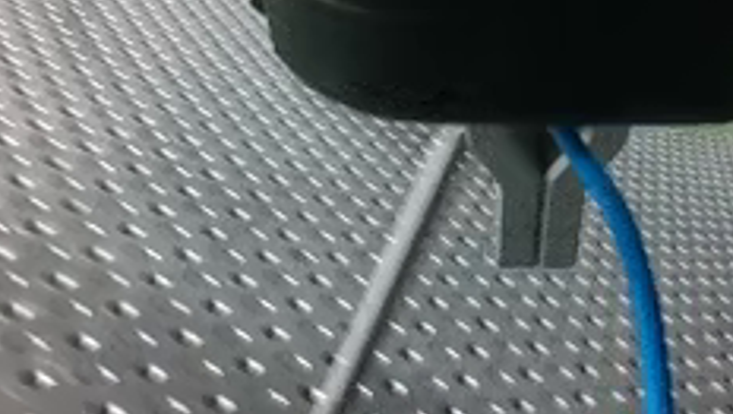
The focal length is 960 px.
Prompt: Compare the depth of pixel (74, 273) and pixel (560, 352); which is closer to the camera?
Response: pixel (74, 273)

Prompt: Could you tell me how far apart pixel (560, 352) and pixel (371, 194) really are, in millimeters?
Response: 111

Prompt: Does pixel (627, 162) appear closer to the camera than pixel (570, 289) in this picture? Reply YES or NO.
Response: NO.

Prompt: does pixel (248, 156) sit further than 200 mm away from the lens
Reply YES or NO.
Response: YES.

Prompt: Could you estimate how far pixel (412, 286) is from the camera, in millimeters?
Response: 350

